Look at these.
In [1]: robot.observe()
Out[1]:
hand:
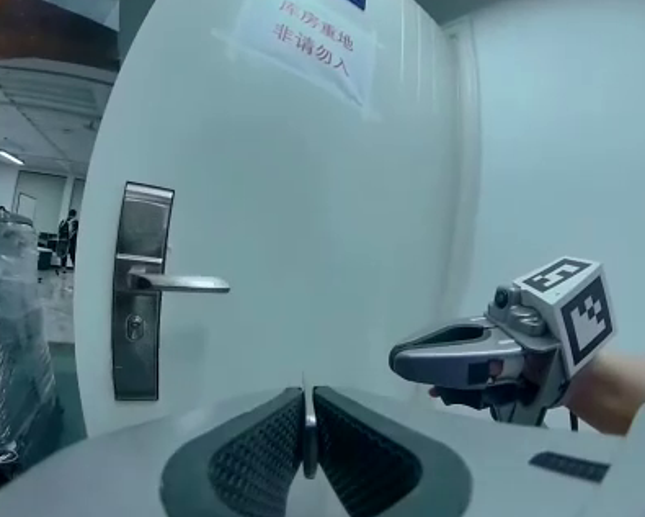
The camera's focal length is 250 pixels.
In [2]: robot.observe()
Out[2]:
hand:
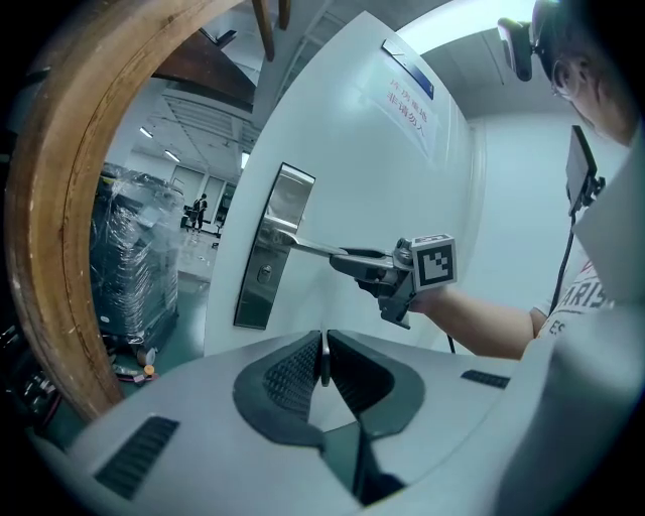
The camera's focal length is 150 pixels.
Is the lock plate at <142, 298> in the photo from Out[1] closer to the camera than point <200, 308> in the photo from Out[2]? Yes.
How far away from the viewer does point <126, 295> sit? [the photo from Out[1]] 293 millimetres.
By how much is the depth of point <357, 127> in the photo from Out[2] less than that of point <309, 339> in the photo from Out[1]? 198 millimetres.
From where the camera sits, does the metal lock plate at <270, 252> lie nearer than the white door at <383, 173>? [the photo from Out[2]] Yes.
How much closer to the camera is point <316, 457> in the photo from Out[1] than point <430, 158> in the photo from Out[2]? 320 millimetres.
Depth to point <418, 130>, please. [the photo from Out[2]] 365 millimetres.
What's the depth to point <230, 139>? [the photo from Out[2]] 2242 millimetres.
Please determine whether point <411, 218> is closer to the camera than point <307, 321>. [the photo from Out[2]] No.
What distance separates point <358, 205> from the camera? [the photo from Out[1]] 532 millimetres.
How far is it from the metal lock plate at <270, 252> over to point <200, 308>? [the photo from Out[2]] 1999 millimetres.
